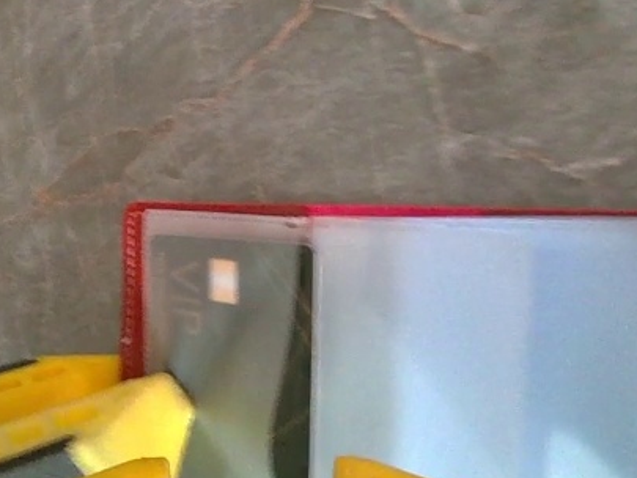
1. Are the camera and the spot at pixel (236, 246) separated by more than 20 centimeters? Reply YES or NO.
NO
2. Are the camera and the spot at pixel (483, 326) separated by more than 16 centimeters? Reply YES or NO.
NO
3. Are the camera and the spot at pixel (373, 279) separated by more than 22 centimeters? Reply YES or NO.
NO
